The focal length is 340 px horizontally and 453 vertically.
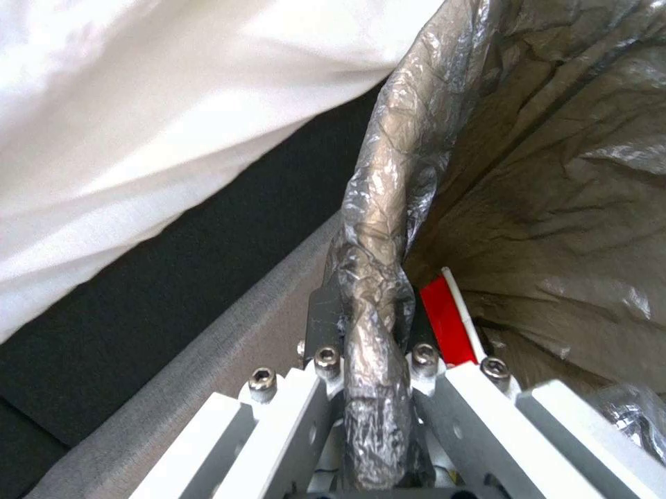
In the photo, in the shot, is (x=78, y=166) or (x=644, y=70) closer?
(x=644, y=70)

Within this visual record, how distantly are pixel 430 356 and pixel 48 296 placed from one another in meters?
0.260

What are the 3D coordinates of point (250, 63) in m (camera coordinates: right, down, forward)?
(-0.062, -0.107, 0.254)

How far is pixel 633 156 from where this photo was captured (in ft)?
0.604

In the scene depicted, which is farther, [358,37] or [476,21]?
[358,37]

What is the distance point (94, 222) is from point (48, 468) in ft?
0.645

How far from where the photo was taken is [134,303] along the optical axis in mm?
290

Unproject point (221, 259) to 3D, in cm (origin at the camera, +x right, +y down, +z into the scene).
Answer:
(-11.2, 0.6, 34.2)

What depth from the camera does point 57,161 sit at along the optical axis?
0.649ft

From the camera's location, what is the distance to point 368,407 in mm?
86

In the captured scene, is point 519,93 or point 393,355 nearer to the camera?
point 393,355

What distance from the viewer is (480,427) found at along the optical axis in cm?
7.3

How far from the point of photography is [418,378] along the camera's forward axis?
0.097 meters

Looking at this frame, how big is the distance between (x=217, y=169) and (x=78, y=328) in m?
0.144

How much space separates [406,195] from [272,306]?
30.6 centimetres

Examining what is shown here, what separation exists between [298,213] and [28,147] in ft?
0.818

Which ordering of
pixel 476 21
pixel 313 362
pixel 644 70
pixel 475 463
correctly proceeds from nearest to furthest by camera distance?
pixel 475 463 → pixel 313 362 → pixel 476 21 → pixel 644 70

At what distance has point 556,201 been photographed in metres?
0.213

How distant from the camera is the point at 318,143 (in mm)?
365

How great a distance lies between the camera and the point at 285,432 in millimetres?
75

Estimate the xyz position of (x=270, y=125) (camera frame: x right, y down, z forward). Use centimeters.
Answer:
(-5.4, -8.2, 29.3)

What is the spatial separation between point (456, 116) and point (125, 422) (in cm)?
35.3

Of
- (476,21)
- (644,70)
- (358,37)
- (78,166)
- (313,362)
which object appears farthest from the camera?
(358,37)
